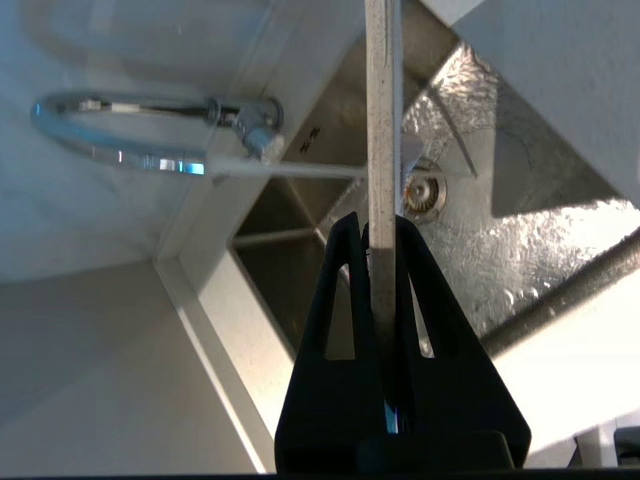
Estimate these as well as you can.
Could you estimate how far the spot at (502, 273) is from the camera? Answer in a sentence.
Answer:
The spot at (502, 273) sits 0.655 meters from the camera.
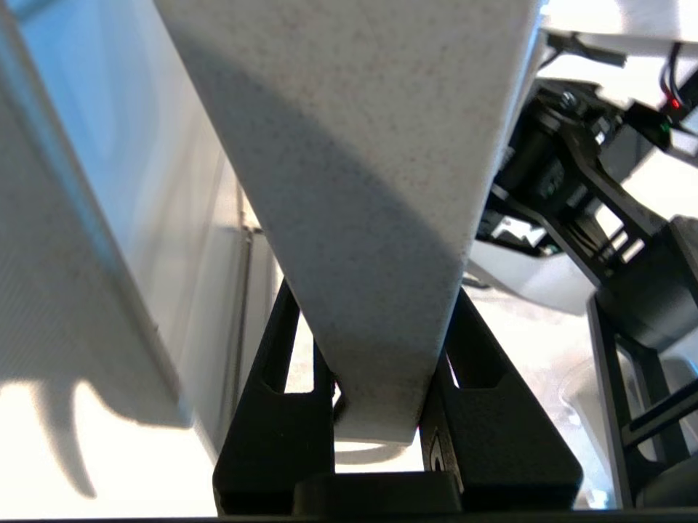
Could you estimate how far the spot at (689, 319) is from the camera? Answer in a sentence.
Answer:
The spot at (689, 319) sits 0.605 meters from the camera.
